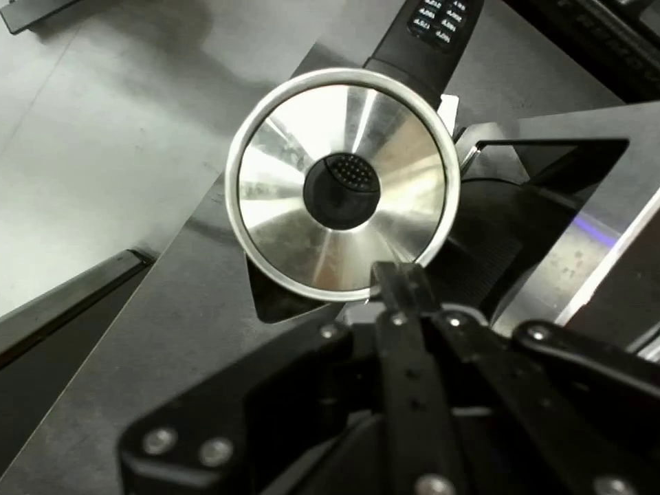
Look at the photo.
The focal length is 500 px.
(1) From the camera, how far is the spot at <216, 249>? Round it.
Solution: 0.48 metres
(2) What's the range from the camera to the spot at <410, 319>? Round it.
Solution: 0.13 metres
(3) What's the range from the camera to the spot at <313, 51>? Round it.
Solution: 0.45 metres
